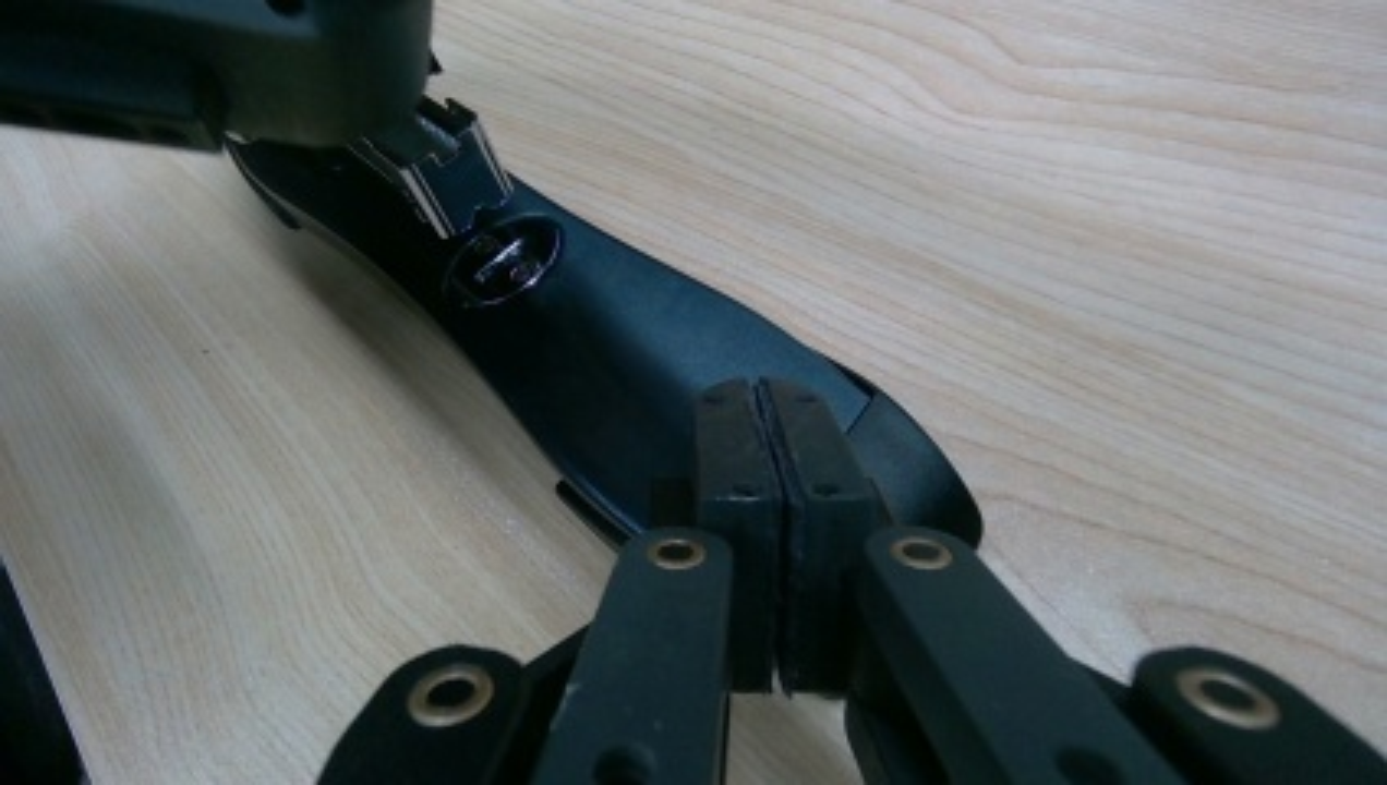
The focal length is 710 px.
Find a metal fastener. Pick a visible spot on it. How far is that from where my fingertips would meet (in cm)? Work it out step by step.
Where the fingertips would meet: at (748, 433), depth ≈ 11.2 cm
Metal fastener: at (508, 266), depth ≈ 15.2 cm
Forward = object depth - fingertip depth = 15.2 - 11.2 = 4.0 cm
Right of the fingertips ≈ -4.8 cm
Down from the fingertips ≈ -3.3 cm
Total distance = √(forward² + right² + down²) = √(4.0² + (-4.8)² + (-3.3)²) = 7.1 cm
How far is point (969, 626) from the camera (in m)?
0.054
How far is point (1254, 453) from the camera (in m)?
0.117
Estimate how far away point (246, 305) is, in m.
0.188
